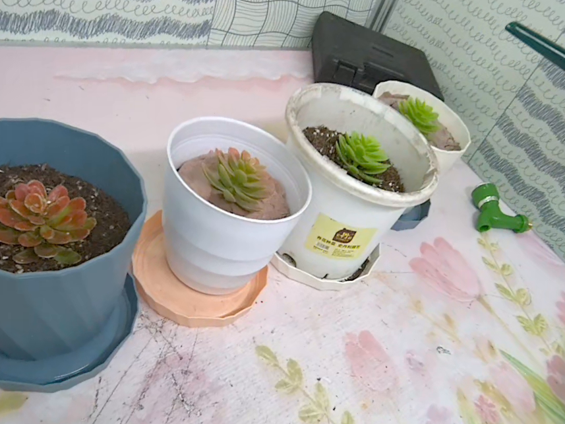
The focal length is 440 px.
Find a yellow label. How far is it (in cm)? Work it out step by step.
Location: (339, 241)
Edge pixels: (310, 231), (367, 247)
Size in pixels = √((367 - 310)² + (247 - 231)²) = 59 px
Actual size ≈ 6.2 cm
Depth = focal length · actual size / size in pixels = 440 · 6.2 / 59 = 46.2 cm
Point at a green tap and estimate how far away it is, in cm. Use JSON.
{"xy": [484, 197], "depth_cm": 70.8}
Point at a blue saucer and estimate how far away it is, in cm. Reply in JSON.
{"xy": [54, 373], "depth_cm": 33.8}
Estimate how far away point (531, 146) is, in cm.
79.5
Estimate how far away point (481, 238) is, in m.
0.68
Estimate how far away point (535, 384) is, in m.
0.53
